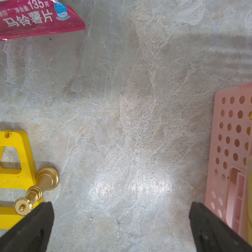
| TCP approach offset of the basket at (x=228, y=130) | 98 mm |
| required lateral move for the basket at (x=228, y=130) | right |
